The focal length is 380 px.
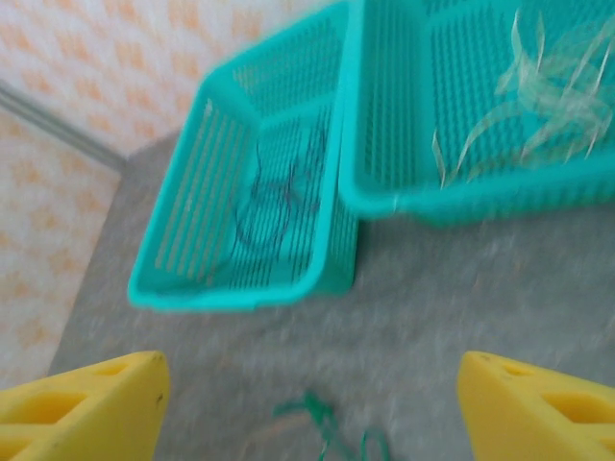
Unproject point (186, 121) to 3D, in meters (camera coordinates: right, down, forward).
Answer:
(-0.168, -0.143, 0.504)

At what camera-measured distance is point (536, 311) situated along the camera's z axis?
0.272m

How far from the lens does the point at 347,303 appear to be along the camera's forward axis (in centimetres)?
36.6

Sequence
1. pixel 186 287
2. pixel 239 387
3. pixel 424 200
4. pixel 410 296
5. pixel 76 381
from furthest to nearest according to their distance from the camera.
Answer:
pixel 186 287 > pixel 239 387 > pixel 410 296 > pixel 424 200 > pixel 76 381

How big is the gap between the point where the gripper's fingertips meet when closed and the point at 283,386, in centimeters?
30.2

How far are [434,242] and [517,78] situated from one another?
17.8 cm

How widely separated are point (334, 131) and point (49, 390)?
284mm

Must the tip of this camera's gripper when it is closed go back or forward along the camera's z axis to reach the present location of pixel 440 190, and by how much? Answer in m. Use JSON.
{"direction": "forward", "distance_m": 0.142}

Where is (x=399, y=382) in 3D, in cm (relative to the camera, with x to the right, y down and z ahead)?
(7.2, 12.7, 30.7)

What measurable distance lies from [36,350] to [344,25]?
0.754m

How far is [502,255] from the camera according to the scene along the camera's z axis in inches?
11.90

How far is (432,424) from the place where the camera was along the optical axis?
0.280 m

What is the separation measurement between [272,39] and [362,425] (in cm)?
44.1

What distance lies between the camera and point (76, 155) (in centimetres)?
81.6

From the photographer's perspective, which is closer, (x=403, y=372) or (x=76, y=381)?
(x=76, y=381)

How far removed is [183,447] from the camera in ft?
1.343

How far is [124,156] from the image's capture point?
872mm

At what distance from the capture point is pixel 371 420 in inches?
12.08

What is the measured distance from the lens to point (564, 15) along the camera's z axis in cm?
35.5

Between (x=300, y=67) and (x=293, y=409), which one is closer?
(x=293, y=409)

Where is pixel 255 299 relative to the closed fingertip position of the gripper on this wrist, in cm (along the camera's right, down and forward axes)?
(-4.4, 2.1, 19.9)

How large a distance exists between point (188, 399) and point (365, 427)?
22.9 cm

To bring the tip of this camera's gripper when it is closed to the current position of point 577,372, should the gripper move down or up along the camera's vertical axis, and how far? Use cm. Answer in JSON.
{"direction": "down", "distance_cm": 6.0}

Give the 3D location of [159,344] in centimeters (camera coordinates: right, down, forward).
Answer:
(-20.7, 15.9, 50.9)

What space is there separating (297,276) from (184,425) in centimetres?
21.4

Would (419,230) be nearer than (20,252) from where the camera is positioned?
Yes

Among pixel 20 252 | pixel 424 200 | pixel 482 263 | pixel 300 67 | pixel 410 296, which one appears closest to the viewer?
pixel 424 200
